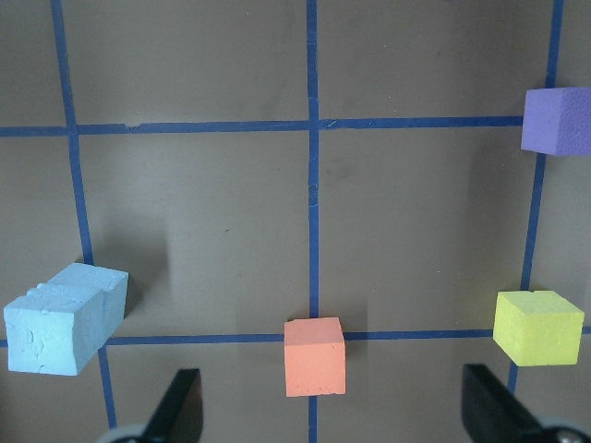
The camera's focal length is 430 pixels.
Q: Order the point at [451, 420] and the point at [71, 218] by distance to the camera: which is closest?
A: The point at [71, 218]
Q: If I'm looking through this camera, how far away is the point at [198, 206]? (Unit: millimeters)
A: Approximately 456 millimetres
Q: So which is further, the point at [6, 371] or the point at [353, 69]?
A: The point at [6, 371]
Q: What's the depth of the point at [226, 429] in this frame? (Unit: millimeters)
A: Approximately 528 millimetres
Q: How far from the camera would you say the point at [267, 255] is? (Unit: millimeters)
A: Approximately 471 millimetres
Q: Between the point at [353, 69] and the point at [71, 218], how far is it? (Unit: millimeters)
A: Approximately 332 millimetres
